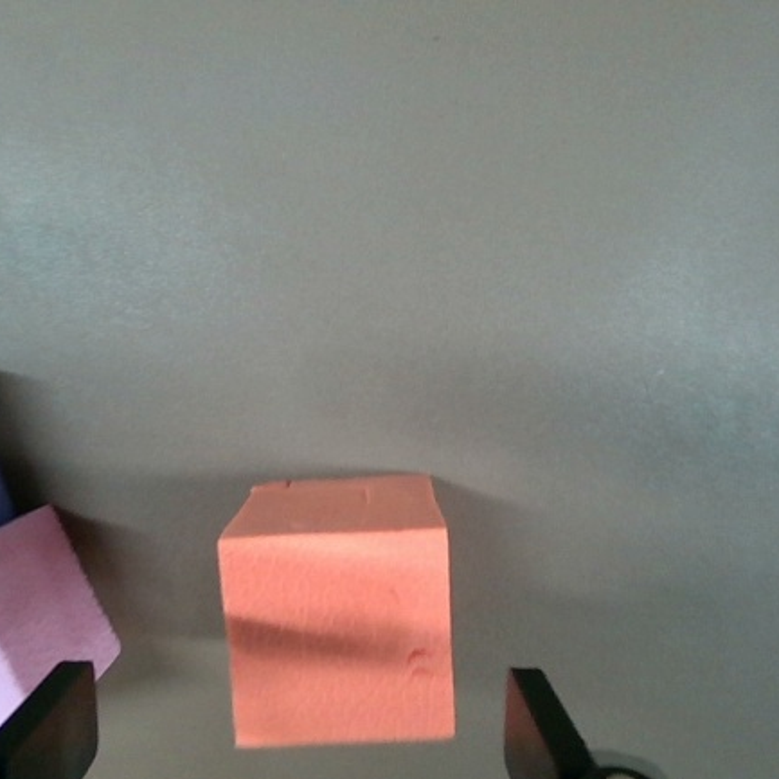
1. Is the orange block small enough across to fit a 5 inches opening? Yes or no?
yes
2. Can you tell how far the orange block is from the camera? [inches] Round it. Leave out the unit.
7
